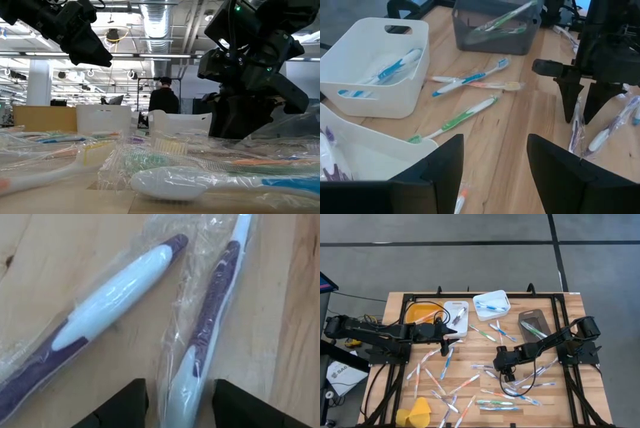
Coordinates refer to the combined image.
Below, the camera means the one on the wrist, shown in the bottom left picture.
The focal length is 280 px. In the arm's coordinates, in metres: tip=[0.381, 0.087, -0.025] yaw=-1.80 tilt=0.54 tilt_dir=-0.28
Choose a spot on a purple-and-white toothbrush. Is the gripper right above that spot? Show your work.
Purple-and-white toothbrush: pixel (211, 316)
Going straight down, the gripper lands at: (179, 390)
Error right in the picture ≈ 0.010 m
Error up in the picture ≈ 0.025 m
Picture right, in the arm's axes = (cos(yaw), sin(yaw)) = (cos(-1.80), sin(-1.80)) = (-0.227, -0.974)
Picture up, in the arm's axes = (-sin(yaw), cos(yaw)) = (0.974, -0.227)
Move = error right · picture right + error up · picture up = 0.010 · (-0.227, -0.974) + 0.025 · (0.974, -0.227) = (0.022, -0.015) m
Goal = tip + move = (0.381, 0.087) + (0.022, -0.015) = (0.403, 0.072) m
Length of the move = √(0.022² + (-0.015)²) = 0.027 m
Lined up (within 0.02 m)? 0.027 ≥ 0.02, so no
